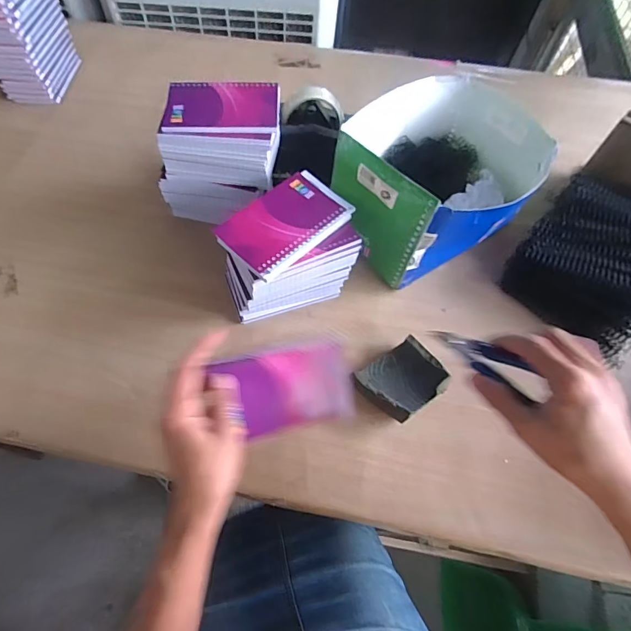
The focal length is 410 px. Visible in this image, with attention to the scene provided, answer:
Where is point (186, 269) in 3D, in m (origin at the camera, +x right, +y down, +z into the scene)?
(-0.188, -0.064, 0.580)

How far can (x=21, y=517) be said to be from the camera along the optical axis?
1152mm

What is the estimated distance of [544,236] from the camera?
554mm

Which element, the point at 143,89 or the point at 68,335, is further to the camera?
the point at 143,89

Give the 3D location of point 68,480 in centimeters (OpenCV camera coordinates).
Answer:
(-78.2, 52.3, 120.3)

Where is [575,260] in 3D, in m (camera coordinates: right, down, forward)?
(0.311, -0.064, 0.542)

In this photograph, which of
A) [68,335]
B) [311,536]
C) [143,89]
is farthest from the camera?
[143,89]

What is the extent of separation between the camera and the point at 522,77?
0.832m

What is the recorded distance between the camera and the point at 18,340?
47.3cm

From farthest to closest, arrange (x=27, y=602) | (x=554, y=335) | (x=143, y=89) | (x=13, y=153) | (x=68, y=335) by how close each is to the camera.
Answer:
(x=27, y=602) → (x=143, y=89) → (x=13, y=153) → (x=68, y=335) → (x=554, y=335)

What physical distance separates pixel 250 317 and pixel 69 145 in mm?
501

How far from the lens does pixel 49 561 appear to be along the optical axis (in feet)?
3.679

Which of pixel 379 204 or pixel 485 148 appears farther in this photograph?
pixel 485 148

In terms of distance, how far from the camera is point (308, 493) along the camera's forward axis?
0.424 m

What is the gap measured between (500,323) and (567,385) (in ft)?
0.725

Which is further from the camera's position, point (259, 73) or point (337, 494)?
point (259, 73)

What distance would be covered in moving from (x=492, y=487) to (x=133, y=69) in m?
0.928

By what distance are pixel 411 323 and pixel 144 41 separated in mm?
817

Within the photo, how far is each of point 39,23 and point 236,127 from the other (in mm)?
499

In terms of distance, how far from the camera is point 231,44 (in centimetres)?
85.2

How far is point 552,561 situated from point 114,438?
464 millimetres

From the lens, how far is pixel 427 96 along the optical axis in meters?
0.602

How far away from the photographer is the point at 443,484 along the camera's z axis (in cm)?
44.2
